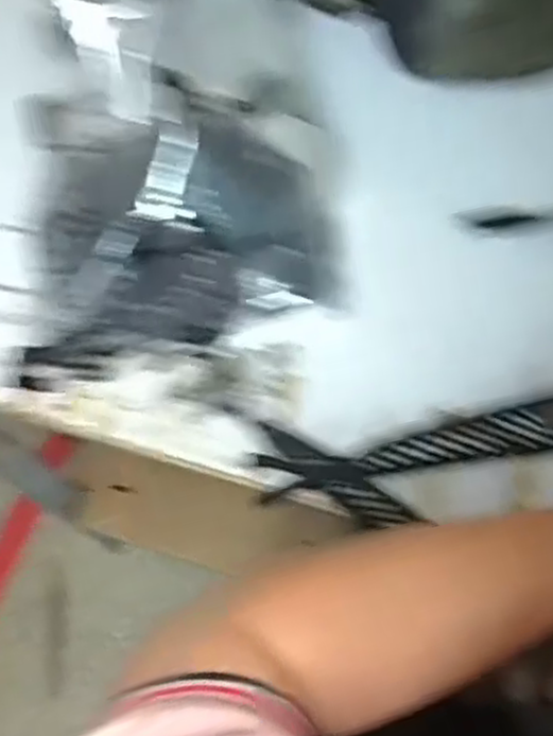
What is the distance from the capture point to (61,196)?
666 millimetres

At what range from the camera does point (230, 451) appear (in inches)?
22.99

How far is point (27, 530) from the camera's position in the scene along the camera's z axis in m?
1.317

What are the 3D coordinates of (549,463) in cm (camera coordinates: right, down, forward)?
(18.5, 6.6, 53.2)

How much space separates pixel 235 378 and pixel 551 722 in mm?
325

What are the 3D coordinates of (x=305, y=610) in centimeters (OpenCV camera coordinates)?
(1.2, 10.0, 32.8)

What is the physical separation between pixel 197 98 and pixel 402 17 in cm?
22.2

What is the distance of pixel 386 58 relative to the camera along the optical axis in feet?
2.316

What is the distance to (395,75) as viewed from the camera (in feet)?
2.325

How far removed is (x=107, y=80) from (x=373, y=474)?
1.078 ft

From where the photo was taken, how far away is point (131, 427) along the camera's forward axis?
0.614m

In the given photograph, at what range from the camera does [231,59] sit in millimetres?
662

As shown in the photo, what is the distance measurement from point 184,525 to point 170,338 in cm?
59.0

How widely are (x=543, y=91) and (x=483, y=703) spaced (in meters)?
0.477

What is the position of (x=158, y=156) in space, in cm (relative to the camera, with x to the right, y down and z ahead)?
(-7.6, -14.1, 59.4)

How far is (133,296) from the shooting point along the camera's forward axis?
2.121ft

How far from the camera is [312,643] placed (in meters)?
0.325
